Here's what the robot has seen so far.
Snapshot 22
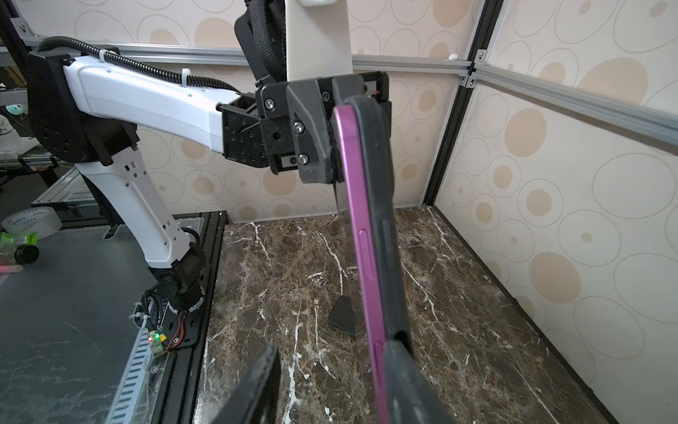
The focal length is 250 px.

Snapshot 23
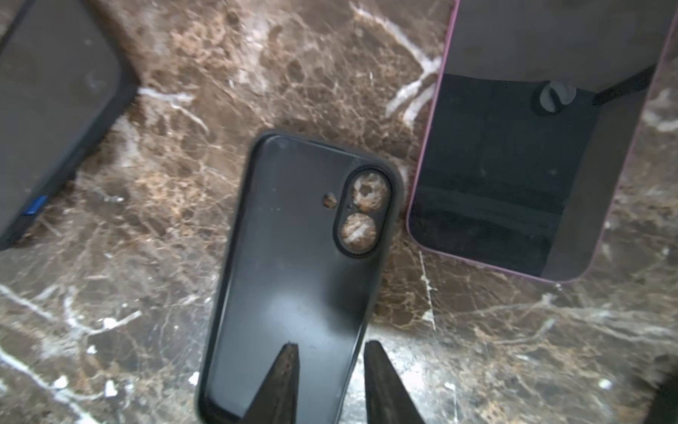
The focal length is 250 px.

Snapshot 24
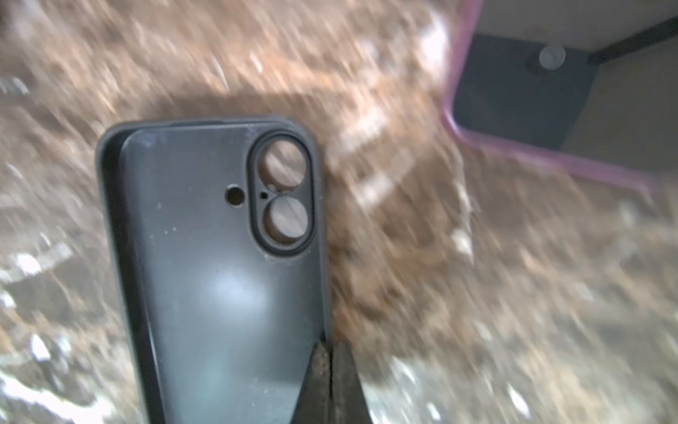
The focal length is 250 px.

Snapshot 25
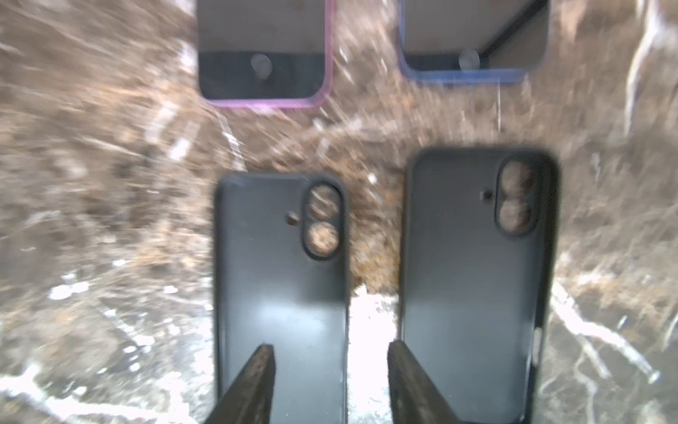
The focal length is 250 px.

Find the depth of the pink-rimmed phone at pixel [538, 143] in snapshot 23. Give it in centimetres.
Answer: 10.0 cm
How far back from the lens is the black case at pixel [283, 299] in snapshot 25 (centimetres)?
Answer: 14.0 cm
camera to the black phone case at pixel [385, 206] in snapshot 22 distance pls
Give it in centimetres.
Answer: 9.3 cm
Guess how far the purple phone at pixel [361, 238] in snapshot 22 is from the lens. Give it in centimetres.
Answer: 9.5 cm
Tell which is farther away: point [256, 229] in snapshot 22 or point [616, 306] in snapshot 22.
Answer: point [256, 229] in snapshot 22
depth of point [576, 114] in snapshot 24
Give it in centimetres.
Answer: 7.2 cm
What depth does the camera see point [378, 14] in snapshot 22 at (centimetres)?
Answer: 60.9 cm
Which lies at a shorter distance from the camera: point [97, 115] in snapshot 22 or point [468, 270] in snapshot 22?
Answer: point [97, 115] in snapshot 22
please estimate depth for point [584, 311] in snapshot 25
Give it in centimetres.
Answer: 14.0 cm
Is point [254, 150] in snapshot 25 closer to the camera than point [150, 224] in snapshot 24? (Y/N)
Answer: N
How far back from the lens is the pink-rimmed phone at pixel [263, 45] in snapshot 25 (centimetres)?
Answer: 12.8 cm
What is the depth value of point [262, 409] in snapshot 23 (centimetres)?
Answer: 6.4 cm
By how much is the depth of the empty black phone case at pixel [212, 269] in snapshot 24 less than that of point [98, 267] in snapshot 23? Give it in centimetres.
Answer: 4.9 cm
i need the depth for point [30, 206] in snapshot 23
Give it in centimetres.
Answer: 14.1 cm
